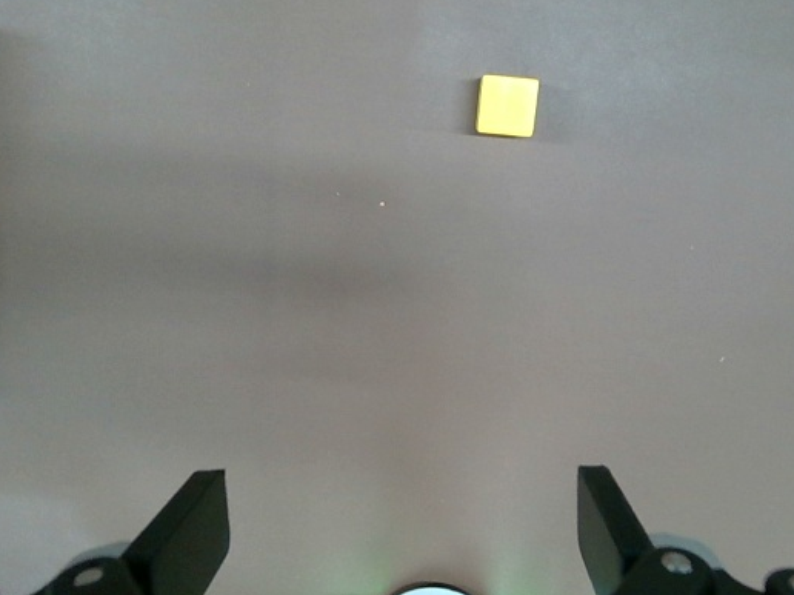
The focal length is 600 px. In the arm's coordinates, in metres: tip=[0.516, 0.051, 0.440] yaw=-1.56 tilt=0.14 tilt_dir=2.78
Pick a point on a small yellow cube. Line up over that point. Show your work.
Small yellow cube: at (508, 99)
Going straight down, the gripper lands at: (448, 214)
Error right in the picture ~ 0.054 m
Error up in the picture ~ 0.109 m
Picture right, in the arm's axes = (cos(yaw), sin(yaw)) = (cos(-1.56), sin(-1.56)) = (0.011, -1.000)
Picture up, in the arm's axes = (-sin(yaw), cos(yaw)) = (1.000, 0.011)
Move = error right * picture right + error up * picture up = 0.054 * (0.011, -1.000) + 0.109 * (1.000, 0.011) = (0.110, -0.053) m
Goal = tip + move = (0.516, 0.051) + (0.110, -0.053) = (0.626, -0.002) m
Length of the move = sqrt(0.110**2 + (-0.053)**2) = 0.122 m
Already lined up (within 0.02 m)? 0.122 >= 0.02, so no
